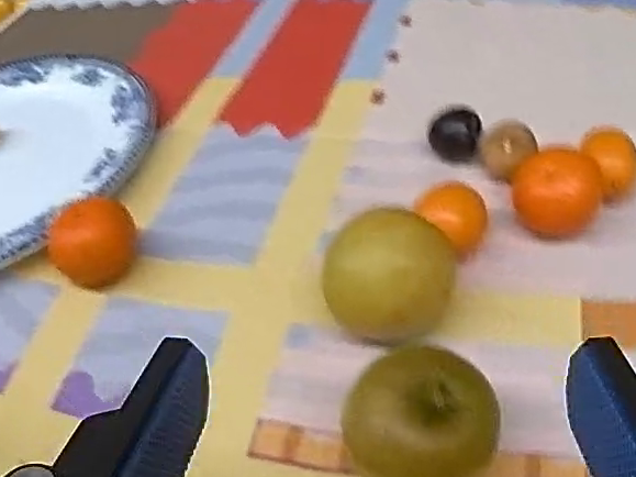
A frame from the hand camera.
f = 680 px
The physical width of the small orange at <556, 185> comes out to 3.9 centimeters.
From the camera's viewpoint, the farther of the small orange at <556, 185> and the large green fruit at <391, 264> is the small orange.
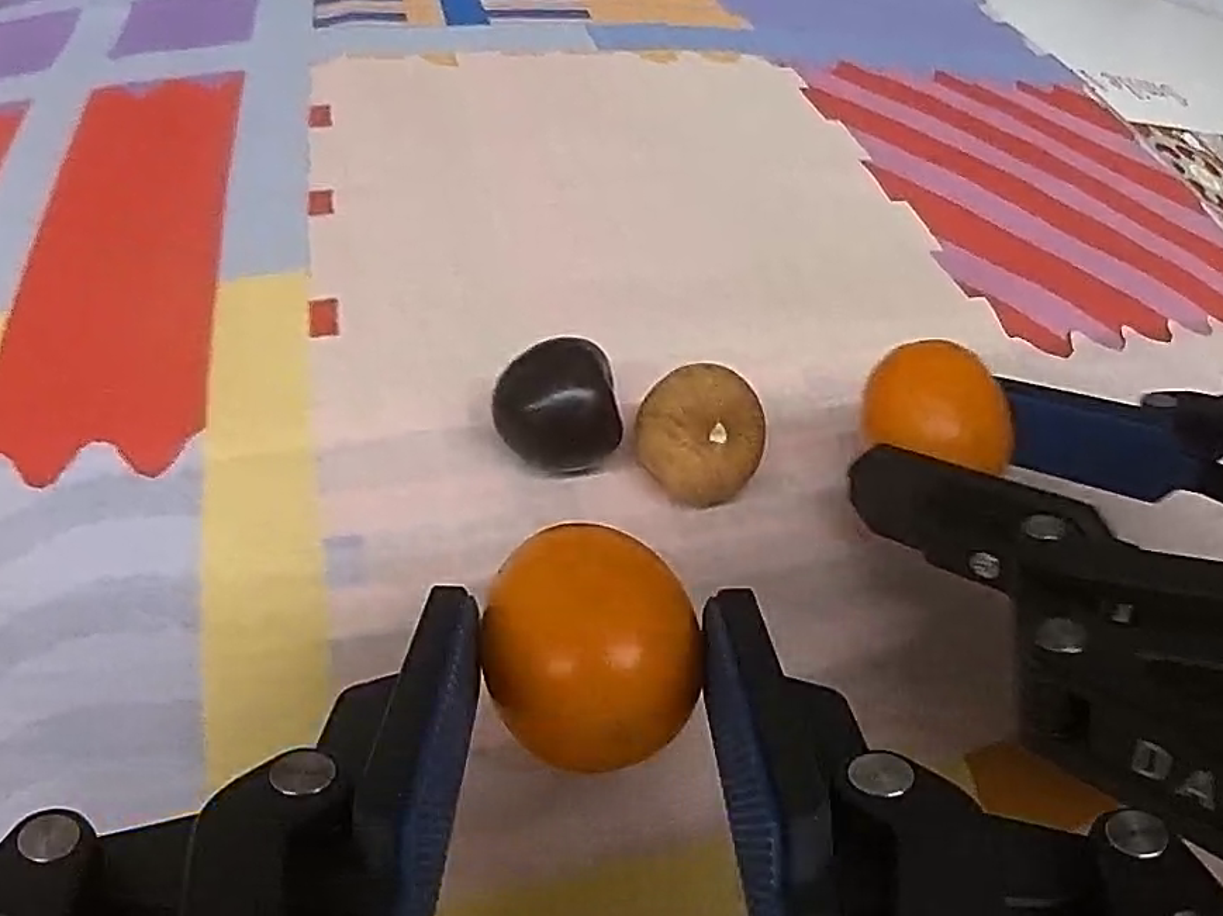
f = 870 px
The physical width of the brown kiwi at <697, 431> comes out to 2.7 centimeters.
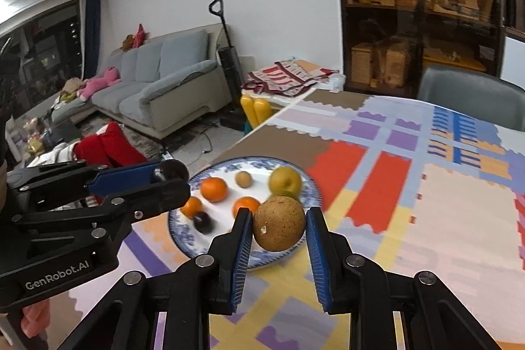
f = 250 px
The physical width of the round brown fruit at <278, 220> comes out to 2.5 centimeters.
